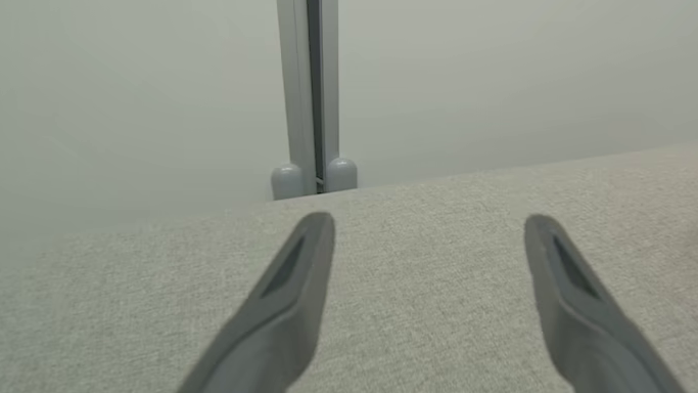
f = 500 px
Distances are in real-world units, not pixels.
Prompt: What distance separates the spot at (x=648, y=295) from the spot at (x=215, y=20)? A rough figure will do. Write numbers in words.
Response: Four hundred ninety-five millimetres.

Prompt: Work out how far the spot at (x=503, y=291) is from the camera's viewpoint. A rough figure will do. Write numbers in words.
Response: Two hundred fifty-one millimetres.

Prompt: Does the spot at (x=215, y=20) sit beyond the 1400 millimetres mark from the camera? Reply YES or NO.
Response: NO.

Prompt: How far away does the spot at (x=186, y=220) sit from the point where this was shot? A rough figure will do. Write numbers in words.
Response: Three hundred forty-nine millimetres.

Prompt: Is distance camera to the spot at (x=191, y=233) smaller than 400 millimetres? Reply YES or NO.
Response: YES.

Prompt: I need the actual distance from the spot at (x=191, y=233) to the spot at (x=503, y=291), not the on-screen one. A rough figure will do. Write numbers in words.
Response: One hundred ninety-two millimetres.

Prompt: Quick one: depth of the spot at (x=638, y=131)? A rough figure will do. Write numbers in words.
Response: Seven hundred fifty-two millimetres.

